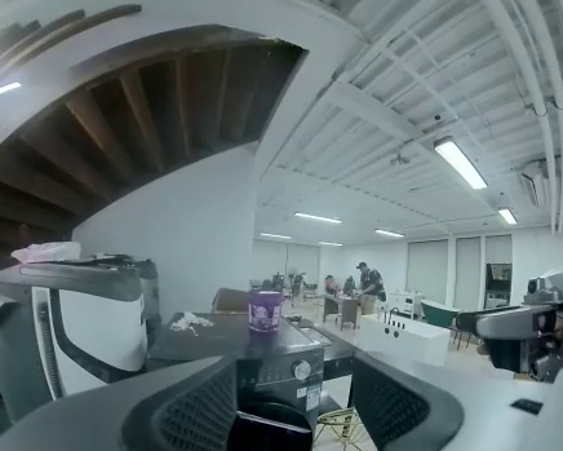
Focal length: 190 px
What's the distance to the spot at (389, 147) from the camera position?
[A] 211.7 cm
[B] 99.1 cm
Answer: A
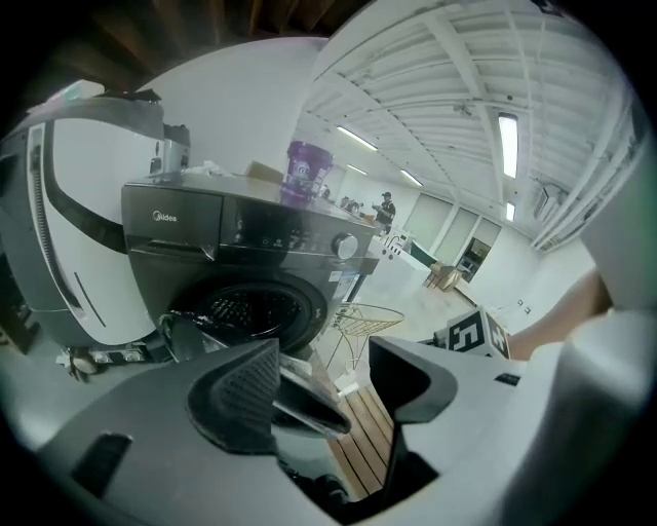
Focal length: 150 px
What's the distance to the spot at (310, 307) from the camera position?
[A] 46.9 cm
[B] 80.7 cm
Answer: A
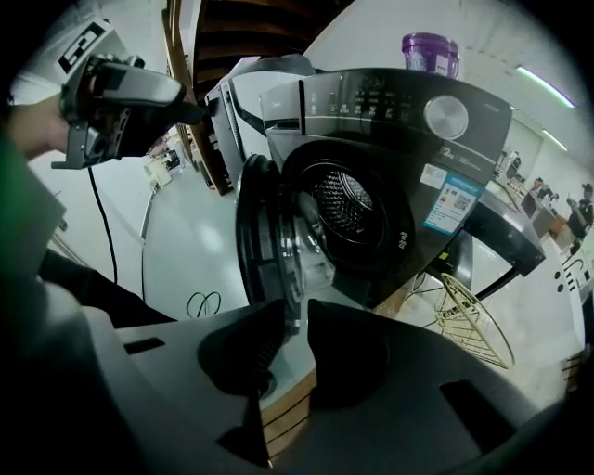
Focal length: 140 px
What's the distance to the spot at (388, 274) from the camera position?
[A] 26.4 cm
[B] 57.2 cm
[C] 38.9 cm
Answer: C
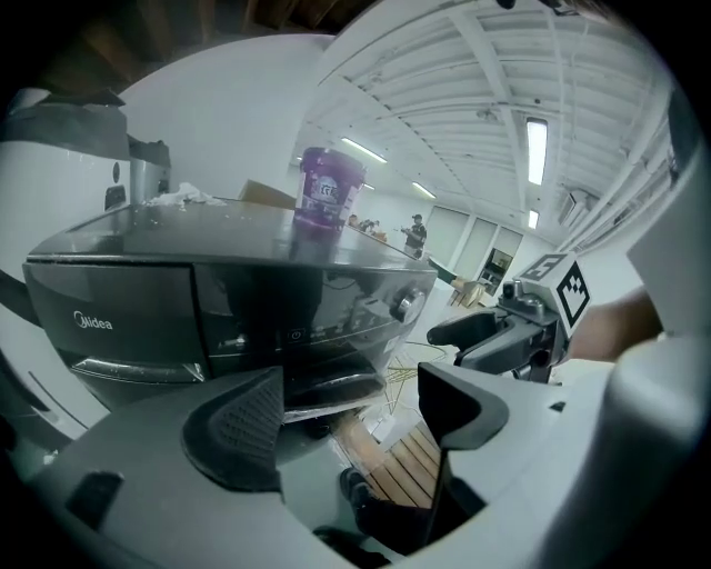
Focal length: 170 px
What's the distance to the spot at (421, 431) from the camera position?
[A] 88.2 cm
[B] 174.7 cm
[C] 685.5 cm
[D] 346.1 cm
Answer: A
